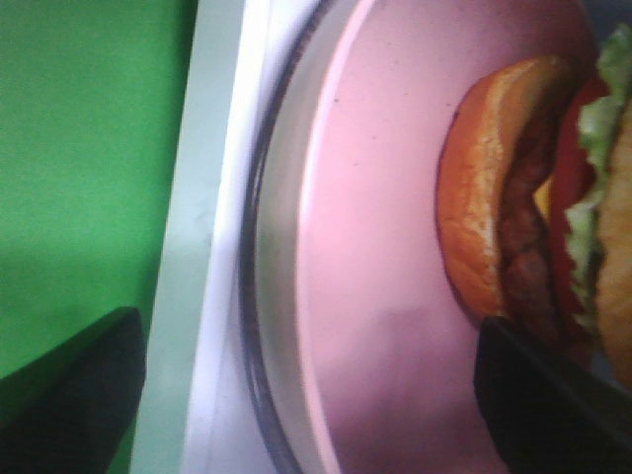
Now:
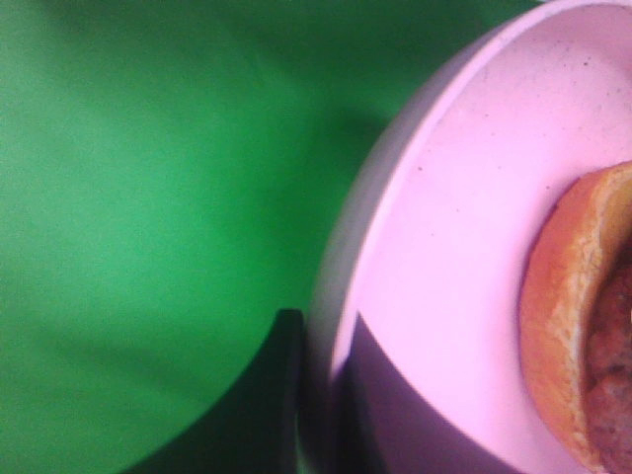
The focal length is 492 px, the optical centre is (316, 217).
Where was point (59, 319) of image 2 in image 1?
out of view
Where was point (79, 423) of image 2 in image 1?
out of view
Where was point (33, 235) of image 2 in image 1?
out of view
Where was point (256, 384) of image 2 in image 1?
on the gripper
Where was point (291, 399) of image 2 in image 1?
on the gripper
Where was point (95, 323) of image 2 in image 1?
out of view
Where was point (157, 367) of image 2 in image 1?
out of view
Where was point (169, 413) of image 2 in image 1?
out of view
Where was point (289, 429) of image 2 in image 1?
on the gripper
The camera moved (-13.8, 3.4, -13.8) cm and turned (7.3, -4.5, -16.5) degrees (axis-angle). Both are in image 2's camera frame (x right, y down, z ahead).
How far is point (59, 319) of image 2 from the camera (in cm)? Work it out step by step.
Same point in image 1: out of view, so can't triangulate
Estimated depth ~ 16.7 cm
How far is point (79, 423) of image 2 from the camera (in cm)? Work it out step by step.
Same point in image 1: out of view, so can't triangulate
Estimated depth ~ 17.8 cm
